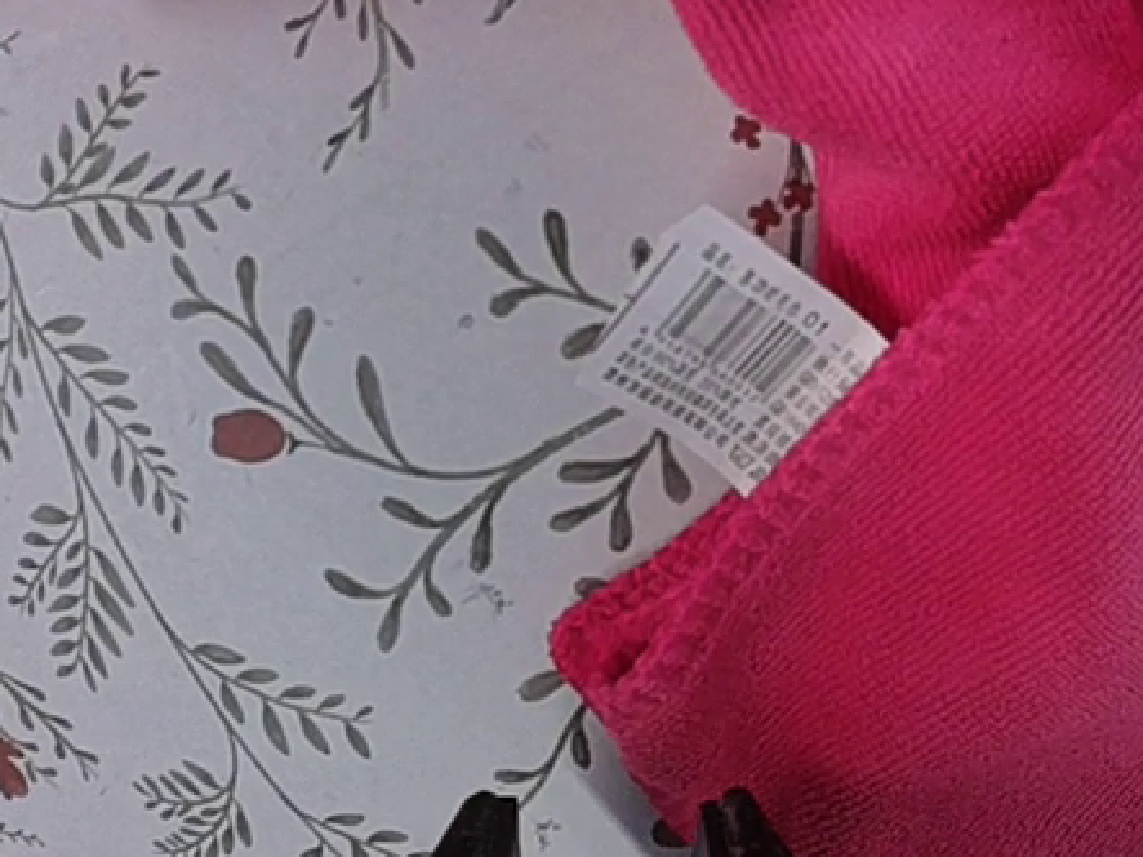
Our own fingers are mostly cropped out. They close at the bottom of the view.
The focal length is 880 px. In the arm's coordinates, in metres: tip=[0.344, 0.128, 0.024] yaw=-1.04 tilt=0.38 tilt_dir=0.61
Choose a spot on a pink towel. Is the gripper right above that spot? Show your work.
Pink towel: pixel (1069, 9)
Spot straight below the gripper: (609, 762)
Offset right in the image ≈ 0.049 m
Offset up in the image ≈ 0.089 m
Image right, in the arm's axes = (cos(yaw), sin(yaw)) = (cos(-1.04), sin(-1.04)) = (0.506, -0.862)
Image up, in the arm's axes = (-sin(yaw), cos(yaw)) = (0.862, 0.506)
Move = offset right × image right + offset up × image up = 0.049 × (0.506, -0.862) + 0.089 × (0.862, 0.506) = (0.102, 0.003) m
Goal = tip + move = (0.344, 0.128) + (0.102, 0.003) = (0.446, 0.131) m
Length of the move = √(0.102² + 0.003²) = 0.102 m
Lined up (within 0.02 m)? 0.102 ≥ 0.02, so no
